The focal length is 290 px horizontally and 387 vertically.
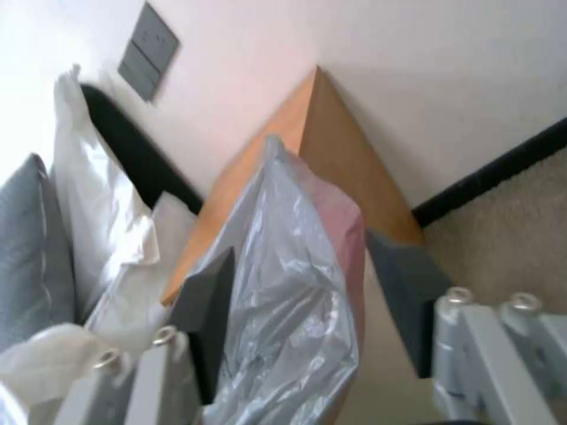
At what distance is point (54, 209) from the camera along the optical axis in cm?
64.9

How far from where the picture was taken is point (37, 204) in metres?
0.613

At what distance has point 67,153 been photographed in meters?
0.681

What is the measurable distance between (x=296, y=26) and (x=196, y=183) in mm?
451

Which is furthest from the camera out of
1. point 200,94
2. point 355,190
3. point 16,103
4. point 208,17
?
point 16,103

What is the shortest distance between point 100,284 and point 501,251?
91.1 centimetres

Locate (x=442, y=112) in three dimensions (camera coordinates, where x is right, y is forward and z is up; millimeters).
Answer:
(341, 610, 169)

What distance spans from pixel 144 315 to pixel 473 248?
0.743 metres

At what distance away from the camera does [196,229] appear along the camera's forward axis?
676 mm

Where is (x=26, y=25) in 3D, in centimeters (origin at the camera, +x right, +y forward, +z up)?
(-63.2, 69.1, 35.4)

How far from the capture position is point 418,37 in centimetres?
54.7

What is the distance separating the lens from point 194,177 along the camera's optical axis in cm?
84.6

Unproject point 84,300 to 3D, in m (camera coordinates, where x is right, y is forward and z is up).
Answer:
(-0.493, 0.700, -0.156)

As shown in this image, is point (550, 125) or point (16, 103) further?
point (16, 103)

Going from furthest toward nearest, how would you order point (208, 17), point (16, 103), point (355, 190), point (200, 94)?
point (16, 103)
point (200, 94)
point (208, 17)
point (355, 190)

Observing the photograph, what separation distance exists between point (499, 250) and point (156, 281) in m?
0.763

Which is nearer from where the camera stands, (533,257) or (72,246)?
(533,257)

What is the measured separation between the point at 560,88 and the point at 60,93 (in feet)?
3.506

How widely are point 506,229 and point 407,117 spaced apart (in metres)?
0.277

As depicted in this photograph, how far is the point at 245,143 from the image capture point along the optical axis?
0.751 metres

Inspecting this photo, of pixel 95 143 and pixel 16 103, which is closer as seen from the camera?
pixel 95 143

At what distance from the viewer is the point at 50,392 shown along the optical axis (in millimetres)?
404

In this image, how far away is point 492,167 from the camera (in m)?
0.649
